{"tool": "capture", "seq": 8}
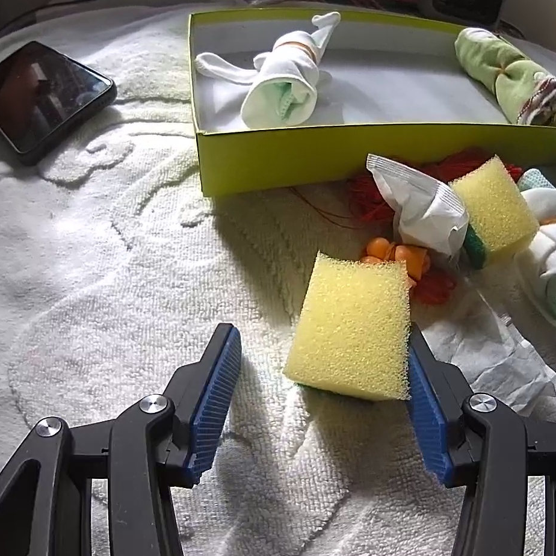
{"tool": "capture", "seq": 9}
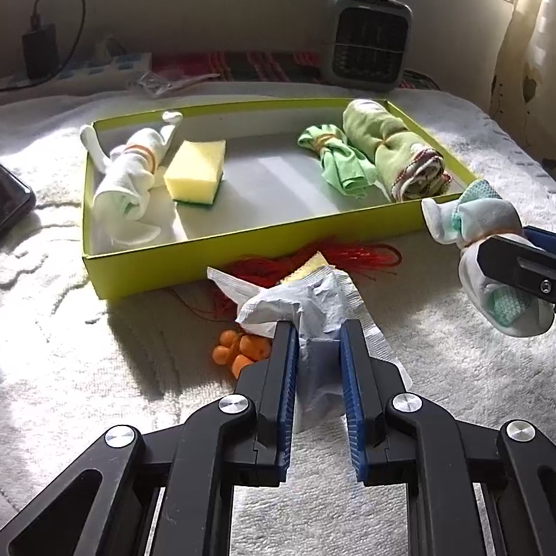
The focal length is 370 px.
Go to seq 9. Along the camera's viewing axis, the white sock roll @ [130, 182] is 19.7 cm out.
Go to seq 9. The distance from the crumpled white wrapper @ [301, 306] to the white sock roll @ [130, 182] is 14.4 cm.
